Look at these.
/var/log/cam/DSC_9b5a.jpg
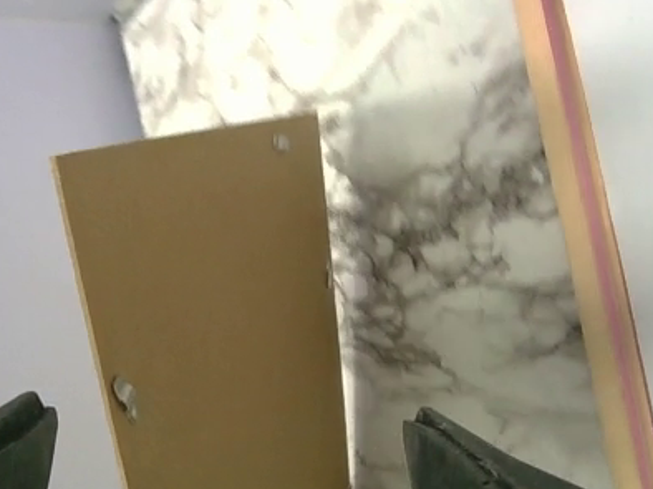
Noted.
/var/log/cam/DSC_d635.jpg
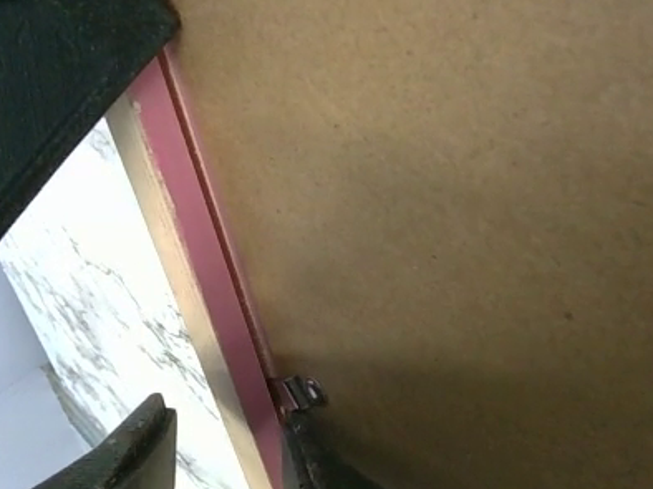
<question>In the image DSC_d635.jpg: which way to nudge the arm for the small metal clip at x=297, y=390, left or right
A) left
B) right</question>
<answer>B</answer>
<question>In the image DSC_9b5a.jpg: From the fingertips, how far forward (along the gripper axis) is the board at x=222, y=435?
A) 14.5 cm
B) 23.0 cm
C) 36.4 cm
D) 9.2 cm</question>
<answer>D</answer>
